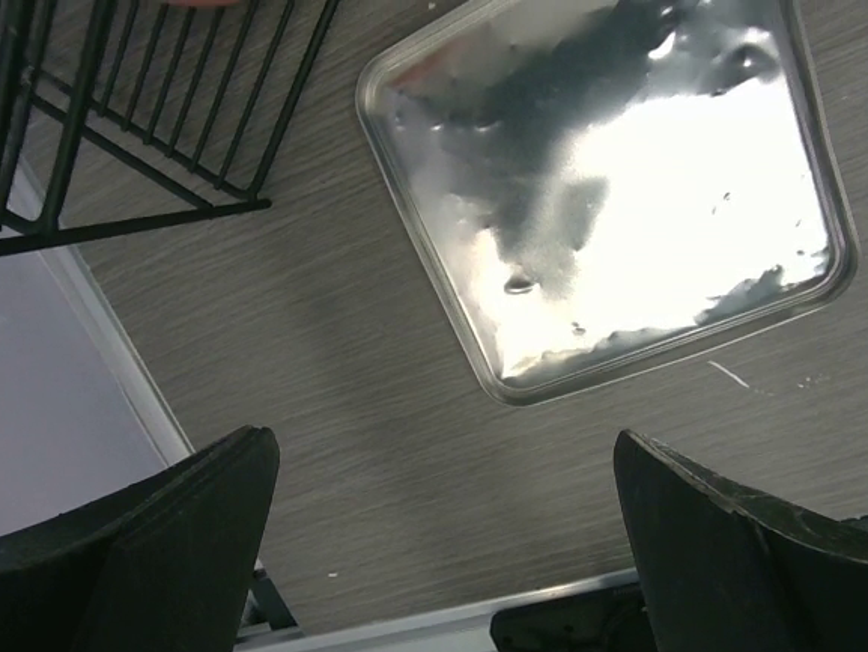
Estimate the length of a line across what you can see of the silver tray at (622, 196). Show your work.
Real size ~ 19.2 cm
Edge pixels: (408, 232), (817, 104)
Apparent size = sqrt((817 - 408)**2 + (232 - 104)**2) = 429 px
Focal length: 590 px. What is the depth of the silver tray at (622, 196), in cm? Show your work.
Distance from the camera = focal length * real size / apparent size = 590 * 19.2 / 429 = 26.4 cm
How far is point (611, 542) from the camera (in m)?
0.343
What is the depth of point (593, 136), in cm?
27.1
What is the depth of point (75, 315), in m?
0.378
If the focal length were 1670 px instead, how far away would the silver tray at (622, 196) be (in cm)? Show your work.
Distance from the camera = focal length * real size / apparent size = 1670 * 19.2 / 429 = 74.7 cm
